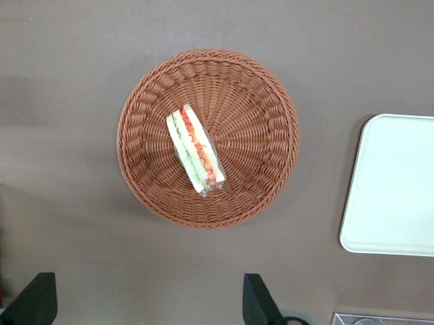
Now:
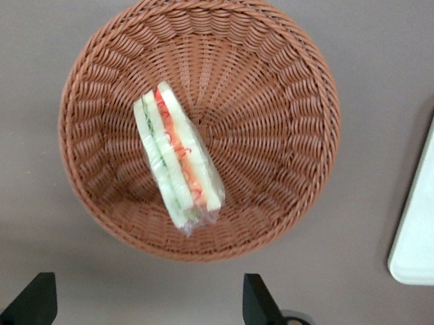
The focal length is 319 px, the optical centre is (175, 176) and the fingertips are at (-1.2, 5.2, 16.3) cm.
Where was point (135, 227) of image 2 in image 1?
[162, 203]
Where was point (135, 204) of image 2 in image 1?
[161, 188]
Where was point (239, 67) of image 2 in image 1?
[235, 96]
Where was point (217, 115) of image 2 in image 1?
[220, 126]
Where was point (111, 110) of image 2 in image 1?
[149, 122]
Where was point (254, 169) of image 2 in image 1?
[244, 165]
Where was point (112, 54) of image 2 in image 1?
[155, 85]
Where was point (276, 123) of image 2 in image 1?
[259, 133]
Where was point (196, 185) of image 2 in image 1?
[209, 166]
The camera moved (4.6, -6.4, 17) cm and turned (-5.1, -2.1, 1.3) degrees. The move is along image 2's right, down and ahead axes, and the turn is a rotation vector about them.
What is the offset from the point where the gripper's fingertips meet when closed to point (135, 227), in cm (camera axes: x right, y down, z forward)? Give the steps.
Same point in image 1: (162, 203)
Lens distortion: small
With the camera's turn undone = (162, 203) rotated by (5.1, 2.1, -1.3) degrees = (174, 175)
Shift in y = 175 - 227 = -52 px
Pixels from centre = 175 - 176 = -1 px
Depth = (focal length * move down - pixels from centre * move ahead) / shift = (319 * (-6.4) - (-1) * 17) / (-52) = (-2041.6 - (-17)) / (-52) = -2024.6 / (-52) = 38.9 cm
Right of the camera = (x - centre x) * depth / focal length = (135 - 175) * 38.9 / 319 = -4.9 cm
Down from the camera = (y - centre y) * depth / focal length = (227 - 176) * 38.9 / 319 = 6.2 cm
From the fingertips = (right, down, depth) - fingertips = (-4.9, 6.2, 38.9) - (-1.2, 5.2, 16.3) = (-3.7, 1.0, 22.6) cm
Between the fingers? no
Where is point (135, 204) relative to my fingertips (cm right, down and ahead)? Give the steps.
Same point in image 1: (161, 188)
Lens distortion: small
With the camera's turn undone = (161, 188) rotated by (5.1, 2.1, -1.3) degrees = (173, 160)
Shift in y = 160 - 204 = -44 px
Pixels from centre = 160 - 176 = -16 px
Depth = (focal length * move down - pixels from centre * move ahead) / shift = (319 * (-6.4) - (-16) * 17) / (-44) = (-2041.6 - (-272)) / (-44) = -1769.6 / (-44) = 40.2 cm
Right of the camera = (x - centre x) * depth / focal length = (135 - 175) * 40.2 / 319 = -5.0 cm
Down from the camera = (y - centre y) * depth / focal length = (204 - 176) * 40.2 / 319 = 3.5 cm
From the fingertips = (right, down, depth) - fingertips = (-5.0, 3.5, 40.2) - (-1.2, 5.2, 16.3) = (-3.8, -1.7, 23.9) cm
Between the fingers? no
